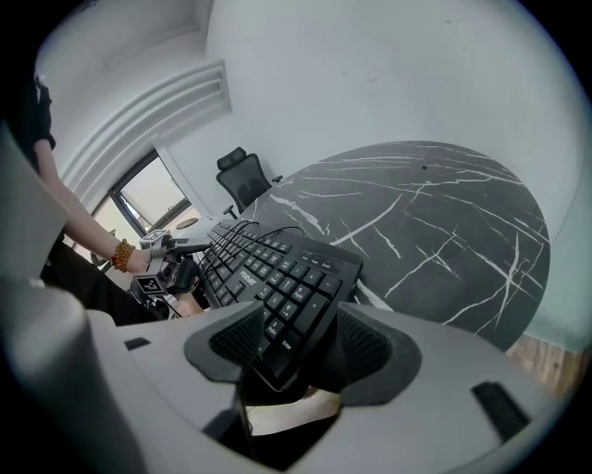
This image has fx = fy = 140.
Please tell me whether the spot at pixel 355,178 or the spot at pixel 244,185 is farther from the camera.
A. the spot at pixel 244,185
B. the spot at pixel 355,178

A

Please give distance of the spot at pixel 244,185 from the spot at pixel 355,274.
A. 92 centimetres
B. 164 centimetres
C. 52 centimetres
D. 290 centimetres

B

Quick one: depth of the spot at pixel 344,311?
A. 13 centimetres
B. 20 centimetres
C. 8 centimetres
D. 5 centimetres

C

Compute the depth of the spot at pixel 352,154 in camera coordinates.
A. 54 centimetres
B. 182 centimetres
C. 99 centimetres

A

